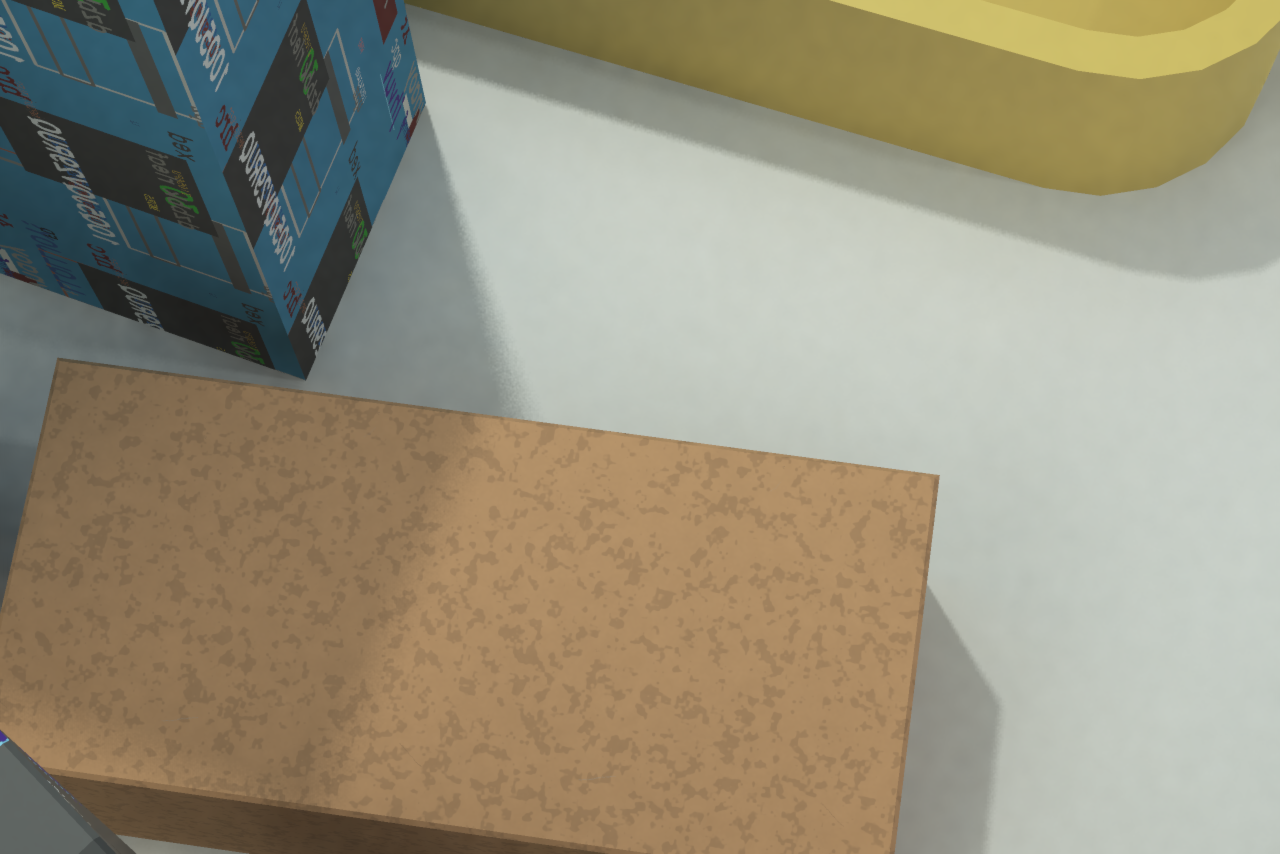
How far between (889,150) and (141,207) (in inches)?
5.82

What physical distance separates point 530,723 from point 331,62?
0.372 ft

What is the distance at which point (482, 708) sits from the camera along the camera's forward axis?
1.467 feet

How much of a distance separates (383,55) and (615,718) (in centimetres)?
12.9

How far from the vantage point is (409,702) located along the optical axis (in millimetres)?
448

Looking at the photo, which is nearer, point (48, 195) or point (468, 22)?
point (48, 195)

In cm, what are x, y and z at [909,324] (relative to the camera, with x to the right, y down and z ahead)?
(4.9, -1.9, 52.4)

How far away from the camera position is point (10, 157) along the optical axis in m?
0.462

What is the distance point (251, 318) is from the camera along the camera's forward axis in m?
0.498

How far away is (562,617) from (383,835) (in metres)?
0.045

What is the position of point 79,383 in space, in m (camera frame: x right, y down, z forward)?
(-0.091, -0.007, 0.465)

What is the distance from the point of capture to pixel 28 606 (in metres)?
0.454

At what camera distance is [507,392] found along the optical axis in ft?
1.711

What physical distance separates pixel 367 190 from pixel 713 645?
0.395 ft

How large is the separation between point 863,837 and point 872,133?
0.496 feet

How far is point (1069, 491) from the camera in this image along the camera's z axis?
1.685ft

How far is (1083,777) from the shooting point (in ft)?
1.631

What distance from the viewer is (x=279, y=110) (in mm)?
449

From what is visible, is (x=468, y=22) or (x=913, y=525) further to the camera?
(x=468, y=22)

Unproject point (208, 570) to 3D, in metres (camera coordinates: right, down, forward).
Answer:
(-0.069, 0.023, 0.455)
